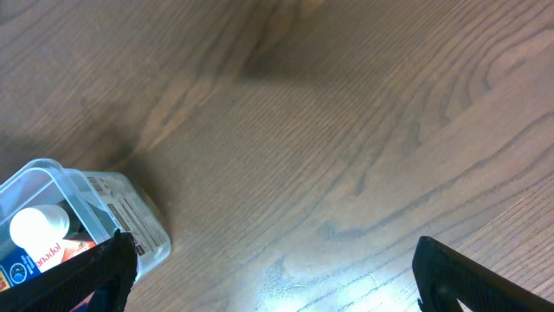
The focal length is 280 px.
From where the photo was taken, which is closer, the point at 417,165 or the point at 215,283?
the point at 417,165

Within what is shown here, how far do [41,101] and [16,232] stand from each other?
0.195 meters

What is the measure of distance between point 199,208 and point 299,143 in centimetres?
12.7

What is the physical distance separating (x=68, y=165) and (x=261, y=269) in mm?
249

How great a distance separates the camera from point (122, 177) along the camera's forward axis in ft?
0.973

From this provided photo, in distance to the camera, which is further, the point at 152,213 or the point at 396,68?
the point at 152,213

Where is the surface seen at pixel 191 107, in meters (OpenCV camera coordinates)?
(-0.090, -0.051, 0.304)

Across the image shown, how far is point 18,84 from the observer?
1.081 feet

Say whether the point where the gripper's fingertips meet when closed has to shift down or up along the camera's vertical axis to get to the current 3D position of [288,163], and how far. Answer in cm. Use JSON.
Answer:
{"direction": "up", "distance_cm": 2.6}

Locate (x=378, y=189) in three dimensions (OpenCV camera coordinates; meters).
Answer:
(0.104, 0.034, 0.279)

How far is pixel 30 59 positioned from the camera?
329 millimetres

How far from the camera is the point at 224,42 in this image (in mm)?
302

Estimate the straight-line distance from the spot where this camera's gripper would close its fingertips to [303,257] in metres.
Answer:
0.206

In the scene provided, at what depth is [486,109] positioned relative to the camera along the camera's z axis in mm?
270

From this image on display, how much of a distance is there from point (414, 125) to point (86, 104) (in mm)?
357

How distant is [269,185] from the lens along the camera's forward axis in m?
0.292

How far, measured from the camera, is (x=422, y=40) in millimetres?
279

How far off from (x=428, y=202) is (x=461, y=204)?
0.100 ft

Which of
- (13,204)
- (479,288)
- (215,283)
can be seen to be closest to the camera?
(479,288)

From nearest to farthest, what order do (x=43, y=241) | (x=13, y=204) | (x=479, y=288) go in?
1. (x=479, y=288)
2. (x=43, y=241)
3. (x=13, y=204)

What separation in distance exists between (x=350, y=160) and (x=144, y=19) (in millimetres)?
274

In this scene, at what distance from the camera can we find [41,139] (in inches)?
12.76

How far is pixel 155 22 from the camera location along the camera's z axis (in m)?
0.312

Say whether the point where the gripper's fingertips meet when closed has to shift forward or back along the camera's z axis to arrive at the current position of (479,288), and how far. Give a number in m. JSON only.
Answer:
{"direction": "back", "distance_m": 0.028}

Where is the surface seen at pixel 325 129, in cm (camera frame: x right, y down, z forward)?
(5.3, -2.6, 28.7)

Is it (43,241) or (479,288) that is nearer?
(479,288)

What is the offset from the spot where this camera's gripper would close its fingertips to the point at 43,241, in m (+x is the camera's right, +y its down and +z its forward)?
(-0.165, 0.027, 0.104)
